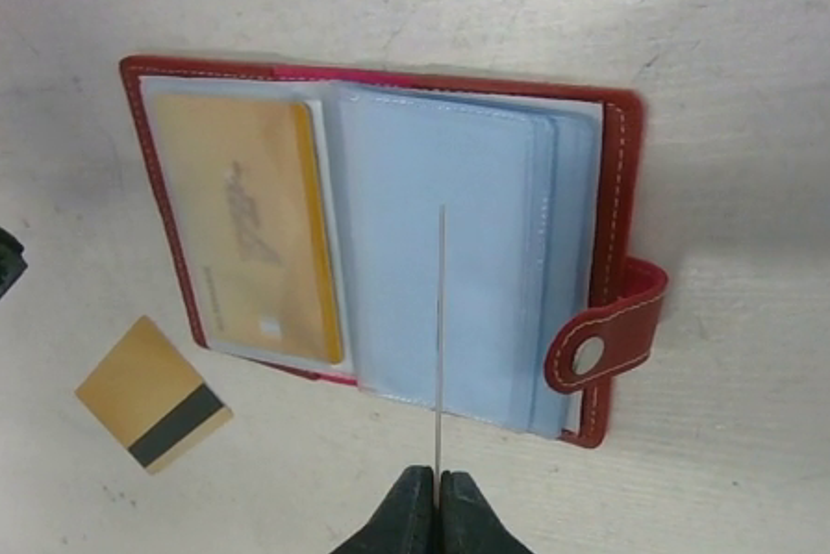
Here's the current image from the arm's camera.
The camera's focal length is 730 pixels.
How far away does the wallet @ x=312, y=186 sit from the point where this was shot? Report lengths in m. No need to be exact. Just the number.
0.21
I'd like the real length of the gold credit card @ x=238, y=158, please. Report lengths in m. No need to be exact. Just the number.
0.08
